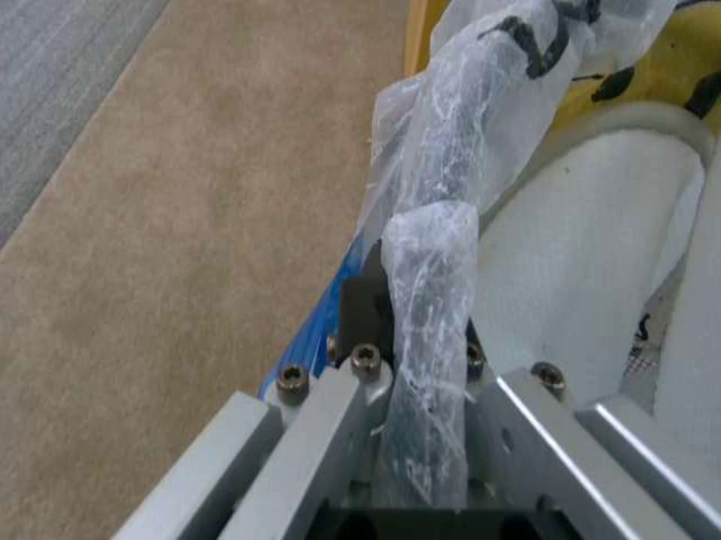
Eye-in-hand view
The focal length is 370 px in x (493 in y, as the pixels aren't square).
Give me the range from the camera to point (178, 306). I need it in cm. 47.9 centimetres.
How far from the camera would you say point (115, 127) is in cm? I'd estimate 62.7 centimetres.
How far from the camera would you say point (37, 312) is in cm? Approximately 45.7 centimetres.
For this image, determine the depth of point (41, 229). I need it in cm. Looks like 51.6 centimetres.
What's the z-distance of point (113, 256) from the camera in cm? Looks like 50.5 centimetres.
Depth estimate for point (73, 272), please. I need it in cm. Roughly 48.8 centimetres.
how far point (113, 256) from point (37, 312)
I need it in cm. It's about 9.6 centimetres.
